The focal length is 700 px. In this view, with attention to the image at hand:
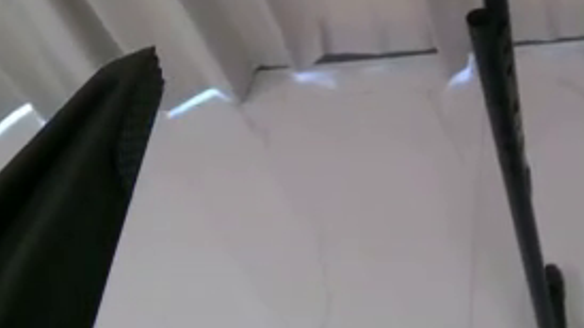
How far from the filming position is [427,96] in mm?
1474

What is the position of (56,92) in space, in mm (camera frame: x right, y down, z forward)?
(-593, -186, 1828)

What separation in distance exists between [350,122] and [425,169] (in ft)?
0.715

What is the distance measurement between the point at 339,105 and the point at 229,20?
0.325 meters

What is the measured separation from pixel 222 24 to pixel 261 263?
1.833 ft

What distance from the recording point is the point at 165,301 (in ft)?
4.583

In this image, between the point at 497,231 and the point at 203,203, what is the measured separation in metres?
0.620

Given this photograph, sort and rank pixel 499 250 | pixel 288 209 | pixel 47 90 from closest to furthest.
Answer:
pixel 499 250 → pixel 288 209 → pixel 47 90

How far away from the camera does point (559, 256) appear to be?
1169 millimetres

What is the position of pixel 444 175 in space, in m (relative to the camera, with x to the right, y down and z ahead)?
(0.301, 0.023, 1.344)

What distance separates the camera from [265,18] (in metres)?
1.577

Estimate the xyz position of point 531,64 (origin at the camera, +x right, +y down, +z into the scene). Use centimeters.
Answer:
(52.2, -21.3, 144.1)

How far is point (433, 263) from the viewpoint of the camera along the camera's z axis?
1244 millimetres

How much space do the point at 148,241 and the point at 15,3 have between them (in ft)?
2.003

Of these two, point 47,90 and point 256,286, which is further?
point 47,90

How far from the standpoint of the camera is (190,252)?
4.738ft

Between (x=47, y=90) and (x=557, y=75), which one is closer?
(x=557, y=75)

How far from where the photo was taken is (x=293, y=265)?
4.409 ft

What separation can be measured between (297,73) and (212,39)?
0.221 m

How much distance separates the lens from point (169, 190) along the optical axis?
1569mm

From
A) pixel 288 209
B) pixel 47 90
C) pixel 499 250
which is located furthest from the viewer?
pixel 47 90

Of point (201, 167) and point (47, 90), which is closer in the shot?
point (201, 167)

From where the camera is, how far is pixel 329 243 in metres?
1.344
